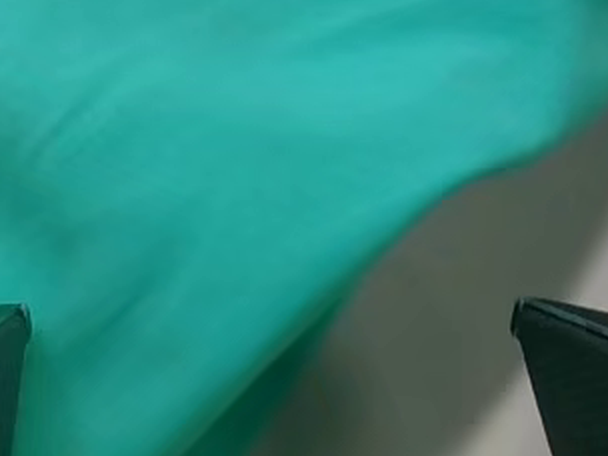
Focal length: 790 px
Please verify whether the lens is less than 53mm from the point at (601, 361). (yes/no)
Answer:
No.
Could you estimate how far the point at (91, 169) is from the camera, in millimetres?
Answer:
101mm.
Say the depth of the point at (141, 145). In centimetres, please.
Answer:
10.3cm.
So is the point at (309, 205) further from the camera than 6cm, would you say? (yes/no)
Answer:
Yes.
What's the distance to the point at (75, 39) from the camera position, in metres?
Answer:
0.109m.
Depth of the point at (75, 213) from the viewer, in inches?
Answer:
3.9in.
